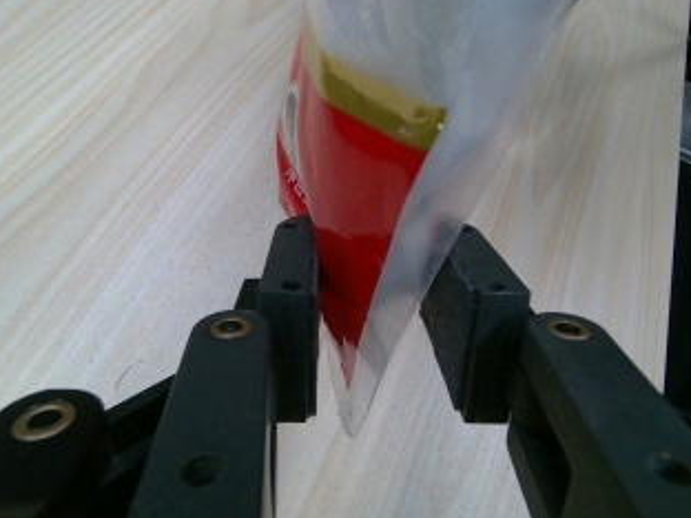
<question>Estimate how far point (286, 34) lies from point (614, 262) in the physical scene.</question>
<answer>About 204 mm.</answer>
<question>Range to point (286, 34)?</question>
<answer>About 266 mm.</answer>
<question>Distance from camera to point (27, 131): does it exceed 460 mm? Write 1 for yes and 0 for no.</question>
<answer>0</answer>
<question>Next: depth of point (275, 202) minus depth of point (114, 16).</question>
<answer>About -50 mm.</answer>
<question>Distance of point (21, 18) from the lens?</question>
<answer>About 246 mm.</answer>
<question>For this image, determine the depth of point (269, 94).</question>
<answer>About 239 mm.</answer>
